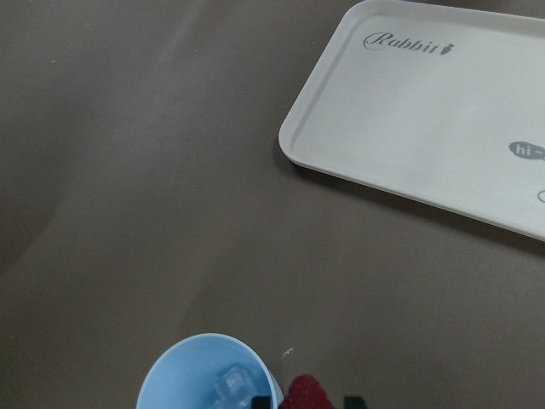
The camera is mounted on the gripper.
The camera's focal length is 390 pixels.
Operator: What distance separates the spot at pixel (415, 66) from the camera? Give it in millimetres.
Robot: 386
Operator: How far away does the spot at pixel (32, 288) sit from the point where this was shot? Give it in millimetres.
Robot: 360
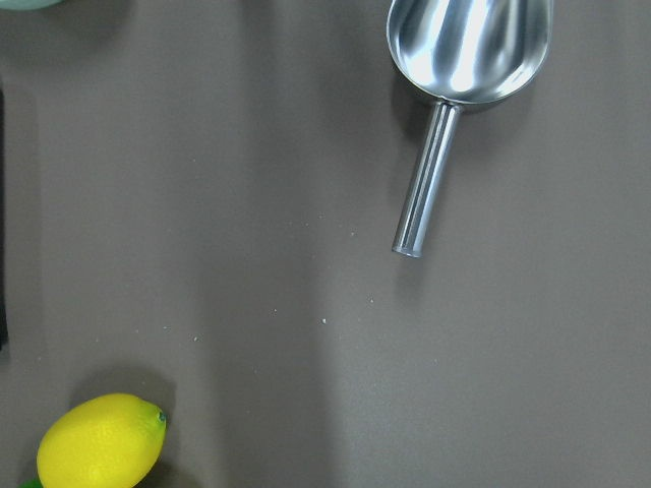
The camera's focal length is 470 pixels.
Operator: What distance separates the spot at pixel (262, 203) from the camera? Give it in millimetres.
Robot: 341
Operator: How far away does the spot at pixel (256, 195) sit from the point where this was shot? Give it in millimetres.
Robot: 341
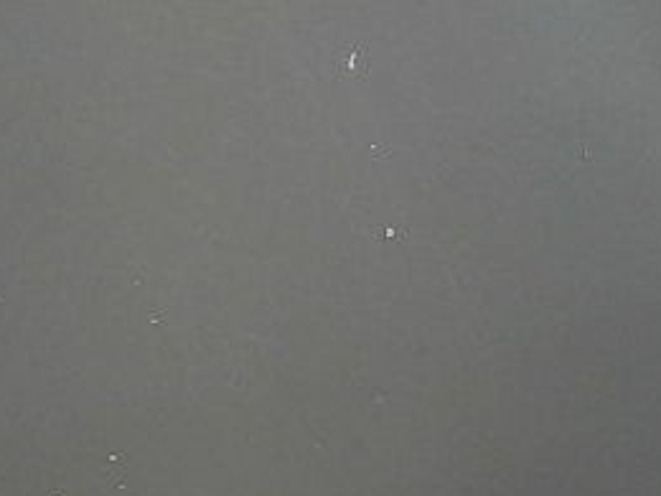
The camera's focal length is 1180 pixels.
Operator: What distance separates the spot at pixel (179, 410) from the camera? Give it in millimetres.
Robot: 421
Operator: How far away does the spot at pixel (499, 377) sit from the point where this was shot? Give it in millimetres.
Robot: 425
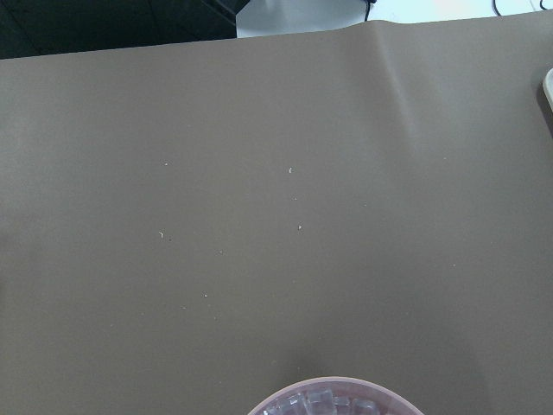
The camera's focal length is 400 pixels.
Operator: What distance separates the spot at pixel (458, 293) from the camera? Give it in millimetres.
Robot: 436
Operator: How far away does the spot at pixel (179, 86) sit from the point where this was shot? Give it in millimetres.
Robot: 511
